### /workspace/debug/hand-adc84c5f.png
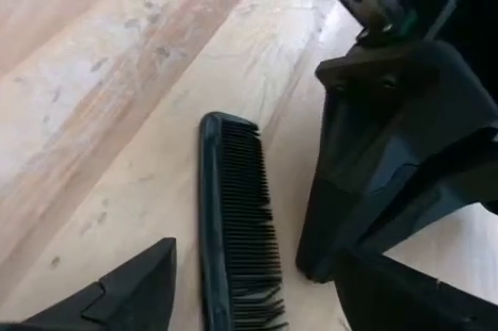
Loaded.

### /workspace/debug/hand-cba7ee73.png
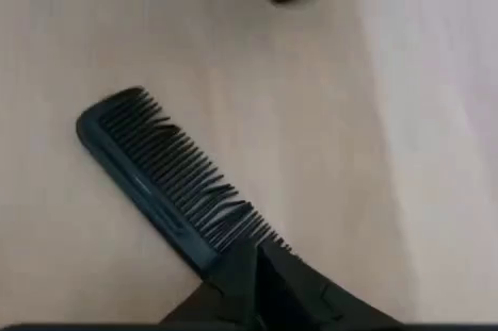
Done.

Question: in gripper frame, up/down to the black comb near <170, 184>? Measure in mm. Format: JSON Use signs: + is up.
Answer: {"up_mm": 18}

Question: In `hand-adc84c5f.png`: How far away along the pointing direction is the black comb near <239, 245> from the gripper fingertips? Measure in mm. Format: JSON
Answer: {"estimate_mm": 8}

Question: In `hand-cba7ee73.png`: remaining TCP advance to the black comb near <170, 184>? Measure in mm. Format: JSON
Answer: {"estimate_mm": 14}

